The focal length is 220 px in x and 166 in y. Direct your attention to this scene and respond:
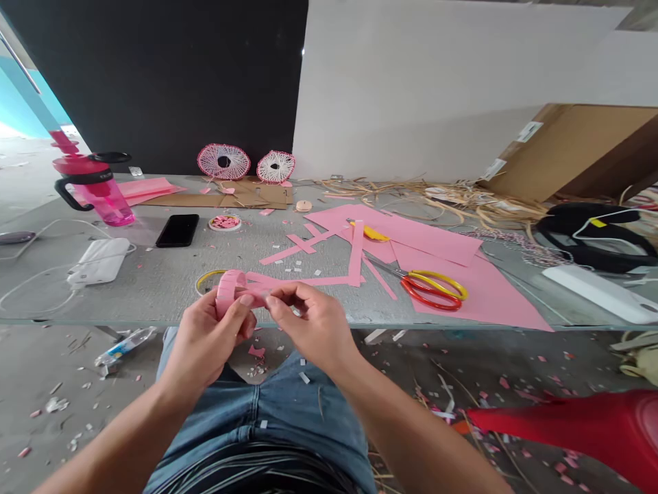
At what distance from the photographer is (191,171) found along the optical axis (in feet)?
3.730

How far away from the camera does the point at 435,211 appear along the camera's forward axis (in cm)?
83.4

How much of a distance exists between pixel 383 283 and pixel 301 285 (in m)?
0.270

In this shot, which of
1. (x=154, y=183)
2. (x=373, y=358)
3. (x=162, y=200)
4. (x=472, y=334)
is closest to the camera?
(x=162, y=200)

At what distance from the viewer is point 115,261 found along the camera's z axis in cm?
34.5

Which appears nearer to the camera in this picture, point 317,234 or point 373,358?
point 317,234

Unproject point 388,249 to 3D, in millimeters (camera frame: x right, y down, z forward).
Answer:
(139, 9, 580)

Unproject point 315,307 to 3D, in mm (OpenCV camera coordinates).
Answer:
(-15, 81, 223)

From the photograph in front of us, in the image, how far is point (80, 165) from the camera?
34.3cm

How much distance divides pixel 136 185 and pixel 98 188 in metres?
0.332

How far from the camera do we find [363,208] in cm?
76.7

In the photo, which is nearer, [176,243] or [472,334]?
[176,243]

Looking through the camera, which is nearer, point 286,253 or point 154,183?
point 286,253

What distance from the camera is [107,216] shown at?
449 millimetres

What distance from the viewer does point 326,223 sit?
64.1 centimetres

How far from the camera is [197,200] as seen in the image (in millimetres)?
634

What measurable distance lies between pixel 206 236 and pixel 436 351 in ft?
4.600

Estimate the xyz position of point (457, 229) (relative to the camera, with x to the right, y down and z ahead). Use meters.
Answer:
(0.366, -0.069, 0.749)

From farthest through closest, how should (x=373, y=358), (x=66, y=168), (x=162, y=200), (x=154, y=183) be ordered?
(x=373, y=358) > (x=154, y=183) > (x=162, y=200) > (x=66, y=168)

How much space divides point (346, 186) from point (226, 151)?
0.511 metres

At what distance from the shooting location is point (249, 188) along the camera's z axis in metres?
0.777

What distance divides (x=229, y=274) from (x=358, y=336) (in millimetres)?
1200

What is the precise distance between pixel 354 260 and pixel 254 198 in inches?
17.24
